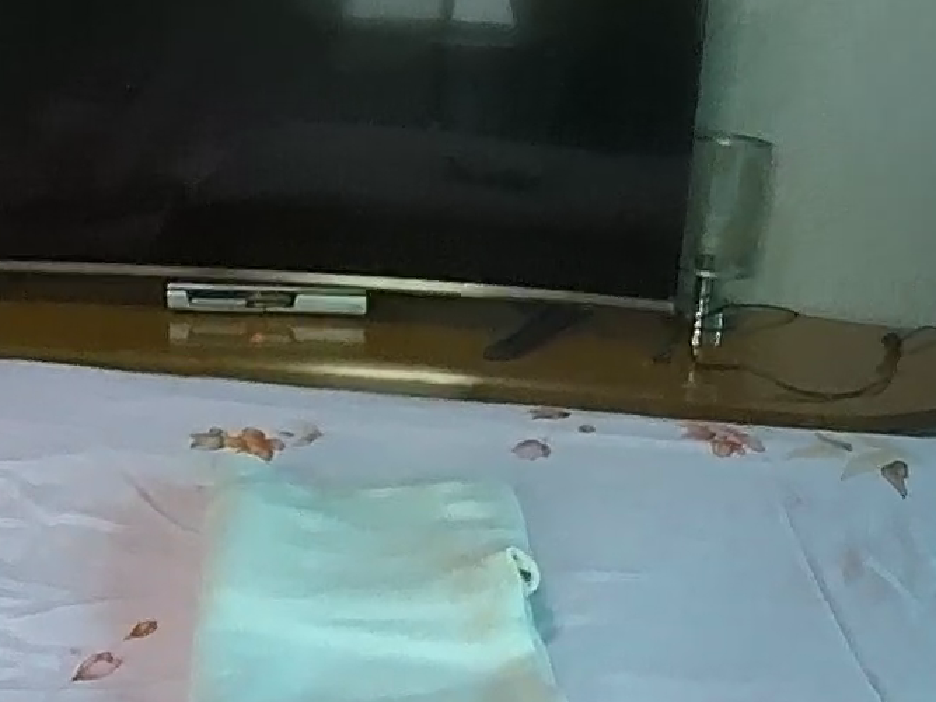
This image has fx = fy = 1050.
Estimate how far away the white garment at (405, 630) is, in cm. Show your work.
Actual span: about 16.8 cm
Opposite edges: (196, 630), (537, 630)
Span in the image = 537 - 196 = 341 px
Distance from the camera = focal length * actual span / span in the image = 1050 * 16.8 / 341 = 51.7 cm
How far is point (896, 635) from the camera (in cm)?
58.9
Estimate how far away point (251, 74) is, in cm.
115.7
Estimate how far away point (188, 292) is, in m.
1.279
